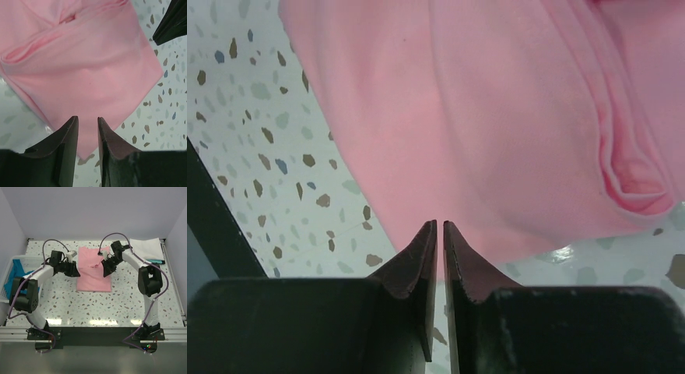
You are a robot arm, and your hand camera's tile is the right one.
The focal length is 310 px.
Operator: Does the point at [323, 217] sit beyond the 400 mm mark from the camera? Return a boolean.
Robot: False
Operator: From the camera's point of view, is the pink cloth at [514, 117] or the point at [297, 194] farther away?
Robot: The point at [297, 194]
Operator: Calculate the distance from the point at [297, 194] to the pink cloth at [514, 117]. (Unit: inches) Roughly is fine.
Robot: About 9 in
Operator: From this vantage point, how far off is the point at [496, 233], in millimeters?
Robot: About 169 mm
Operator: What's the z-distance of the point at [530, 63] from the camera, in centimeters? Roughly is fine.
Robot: About 14 cm
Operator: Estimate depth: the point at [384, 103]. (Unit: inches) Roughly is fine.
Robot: About 8 in
